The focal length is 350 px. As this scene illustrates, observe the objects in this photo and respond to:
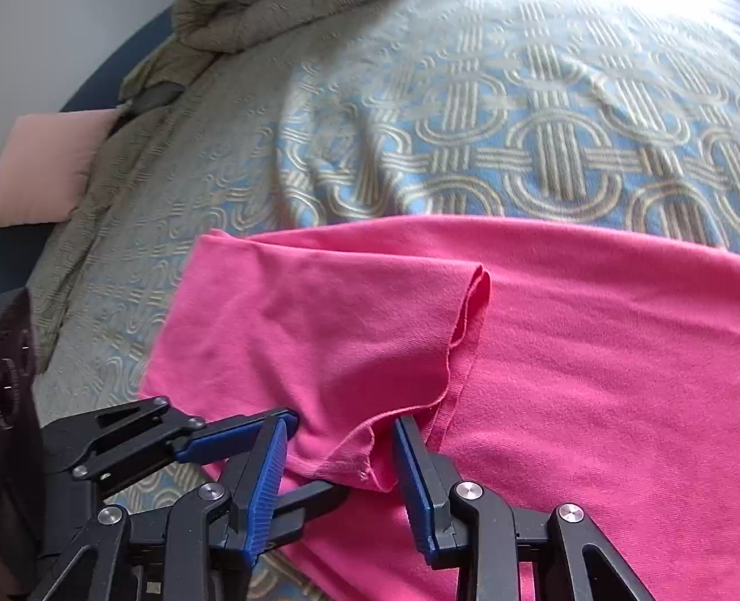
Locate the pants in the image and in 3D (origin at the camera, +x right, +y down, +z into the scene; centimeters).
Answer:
(592,367), at (8.4, 2.2, 11.0)

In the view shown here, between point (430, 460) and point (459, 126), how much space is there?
20.3cm

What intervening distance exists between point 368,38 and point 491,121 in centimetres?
27.8

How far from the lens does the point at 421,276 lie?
143mm

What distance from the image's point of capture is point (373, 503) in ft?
0.41

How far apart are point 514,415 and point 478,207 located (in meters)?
0.11

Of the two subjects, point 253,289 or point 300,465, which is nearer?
point 300,465

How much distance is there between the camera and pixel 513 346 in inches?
5.03

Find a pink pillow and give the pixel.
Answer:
[49, 163]

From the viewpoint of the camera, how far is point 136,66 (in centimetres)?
72.2

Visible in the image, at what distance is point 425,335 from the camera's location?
5.18 inches

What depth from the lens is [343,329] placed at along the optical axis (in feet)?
0.53

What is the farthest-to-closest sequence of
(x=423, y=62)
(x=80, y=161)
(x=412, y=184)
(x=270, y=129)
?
(x=80, y=161) > (x=270, y=129) > (x=423, y=62) > (x=412, y=184)

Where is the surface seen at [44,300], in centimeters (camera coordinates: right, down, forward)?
(-65.3, -2.3, 48.2)

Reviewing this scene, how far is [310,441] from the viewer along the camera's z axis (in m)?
0.15

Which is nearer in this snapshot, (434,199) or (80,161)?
(434,199)

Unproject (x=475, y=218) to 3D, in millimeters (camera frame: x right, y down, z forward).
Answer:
(49, -39, 156)

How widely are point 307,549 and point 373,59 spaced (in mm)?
425

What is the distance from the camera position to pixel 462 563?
62 mm
